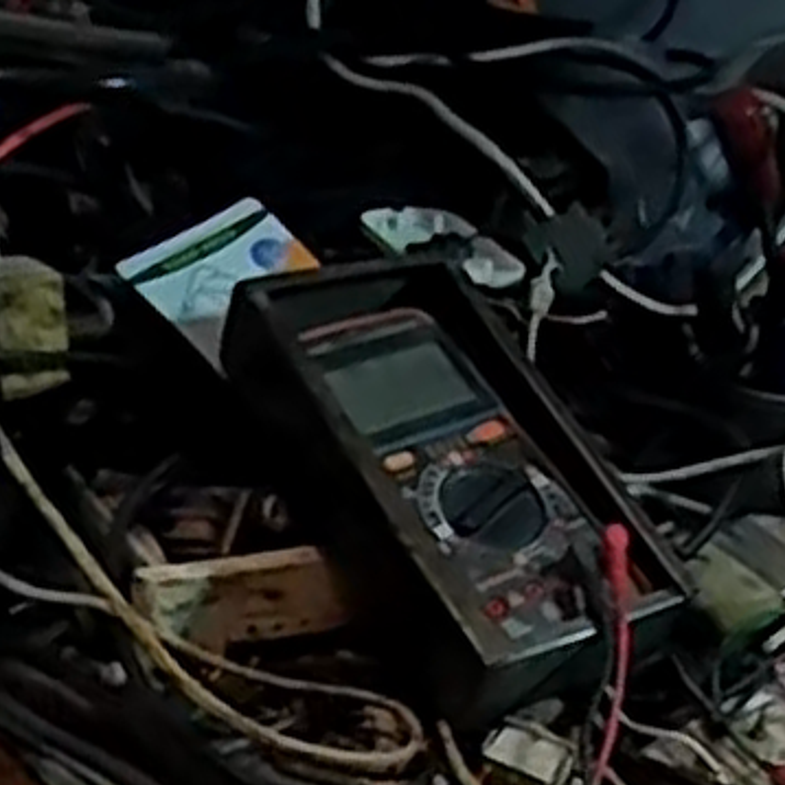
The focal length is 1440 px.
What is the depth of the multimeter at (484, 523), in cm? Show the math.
Endpoints: (286, 273), (588, 686)
True size ≈ 20.9 cm
Apparent size = √((588 − 286)² + (686 − 273)²) = 512 px
Distance from the camera = focal length × true size ÷ apparent size = 1440 × 20.9 ÷ 512 = 58.8 cm
